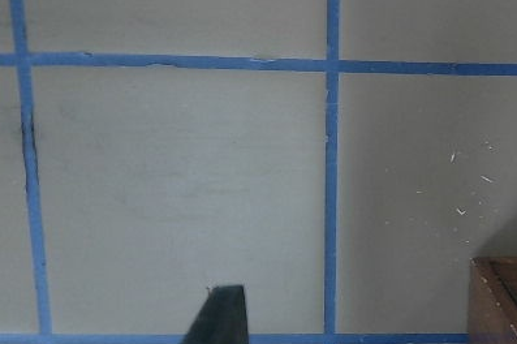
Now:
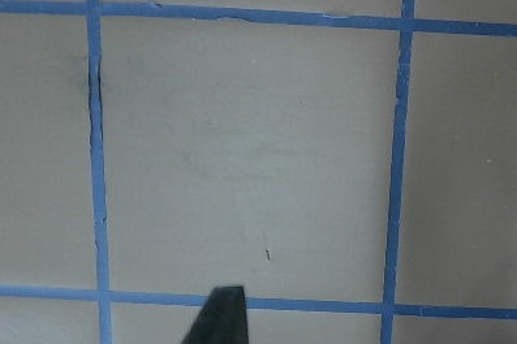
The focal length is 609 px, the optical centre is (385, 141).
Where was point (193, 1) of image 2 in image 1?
[123, 50]
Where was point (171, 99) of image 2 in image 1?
[105, 145]
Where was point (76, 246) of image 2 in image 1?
[15, 293]
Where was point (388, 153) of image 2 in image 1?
[321, 188]
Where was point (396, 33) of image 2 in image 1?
[323, 74]
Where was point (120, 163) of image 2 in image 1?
[57, 209]
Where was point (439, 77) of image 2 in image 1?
[367, 114]
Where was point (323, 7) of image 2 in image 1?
[251, 51]
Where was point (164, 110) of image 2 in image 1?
[99, 155]
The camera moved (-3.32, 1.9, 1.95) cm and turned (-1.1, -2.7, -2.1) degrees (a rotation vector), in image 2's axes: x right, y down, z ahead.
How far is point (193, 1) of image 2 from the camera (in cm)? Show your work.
Same point in image 1: (123, 50)
Lens distortion: small
Corrected for the turn = (123, 50) rotated by (1.1, 2.7, 2.1) degrees = (159, 31)
Parallax in x = 159 - 193 = -34 px
Pixels from centre = 159 - 385 = -226 px
Depth = (focal length * move right - pixels from centre * move ahead) / parallax = (609 * (-3.32) - (-226) * 1.95) / (-34) = (-2021.88 - (-440.7)) / (-34) = -1581.18 / (-34) = 46.5 cm
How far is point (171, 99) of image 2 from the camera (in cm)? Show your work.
Same point in image 1: (105, 145)
Lens distortion: small
Corrected for the turn = (105, 145) rotated by (1.1, 2.7, 2.1) degrees = (139, 124)
Parallax in x = 139 - 171 = -32 px
Pixels from centre = 139 - 385 = -246 px
Depth = (focal length * move right - pixels from centre * move ahead) / parallax = (609 * (-3.32) - (-246) * 1.95) / (-32) = (-2021.88 - (-479.7)) / (-32) = -1542.18 / (-32) = 48.2 cm
